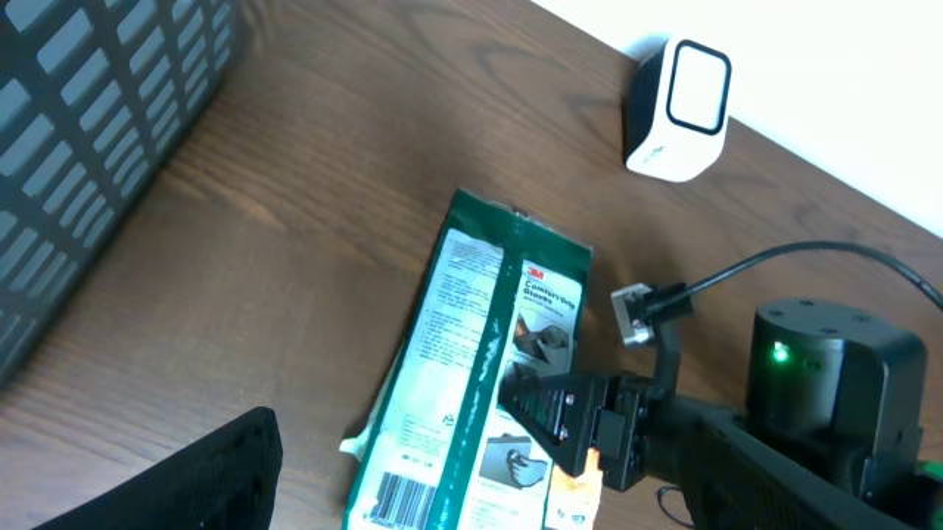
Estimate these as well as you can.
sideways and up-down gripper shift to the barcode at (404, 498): left 0.048 meters and down 0.216 meters
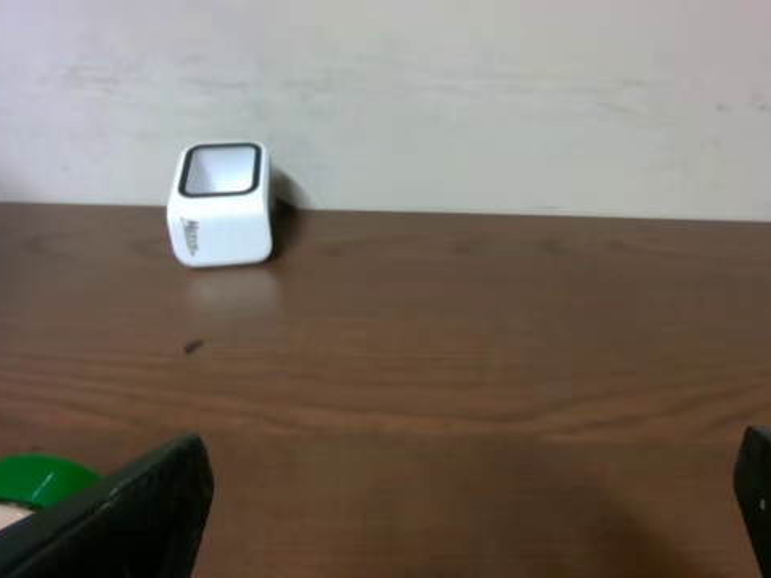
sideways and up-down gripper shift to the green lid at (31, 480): left 0.176 meters and down 0.087 meters
